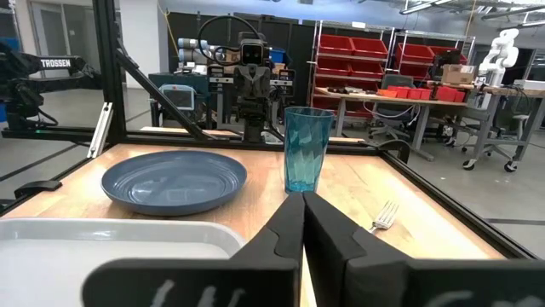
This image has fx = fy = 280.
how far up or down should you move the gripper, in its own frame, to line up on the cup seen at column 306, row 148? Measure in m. 0.101 m down
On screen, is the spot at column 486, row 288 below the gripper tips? yes
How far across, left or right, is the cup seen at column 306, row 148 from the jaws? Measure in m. 0.045 m to the right
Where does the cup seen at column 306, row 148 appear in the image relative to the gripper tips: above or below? above
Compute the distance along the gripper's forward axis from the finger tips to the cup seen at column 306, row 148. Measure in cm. ~35.2 cm
